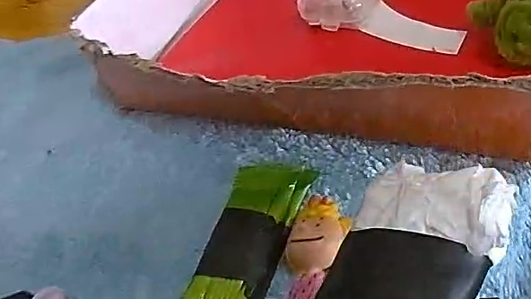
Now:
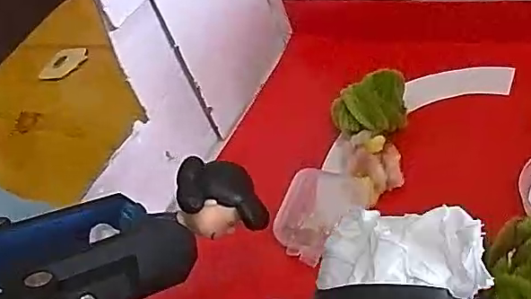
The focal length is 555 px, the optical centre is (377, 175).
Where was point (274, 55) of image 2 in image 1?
out of view
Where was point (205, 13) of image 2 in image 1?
out of view
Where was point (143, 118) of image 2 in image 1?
out of view
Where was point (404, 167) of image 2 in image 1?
out of view
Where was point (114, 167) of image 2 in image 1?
out of view
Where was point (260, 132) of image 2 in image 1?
out of view
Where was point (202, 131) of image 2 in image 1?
out of view
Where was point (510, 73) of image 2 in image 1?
out of view
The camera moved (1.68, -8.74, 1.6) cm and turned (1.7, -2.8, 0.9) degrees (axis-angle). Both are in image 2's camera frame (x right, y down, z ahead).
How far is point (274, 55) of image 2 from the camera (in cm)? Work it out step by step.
Same point in image 1: out of view, so can't triangulate
Depth ~ 31.7 cm
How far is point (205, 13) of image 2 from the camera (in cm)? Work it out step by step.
Same point in image 1: out of view, so can't triangulate
Depth ~ 26.1 cm
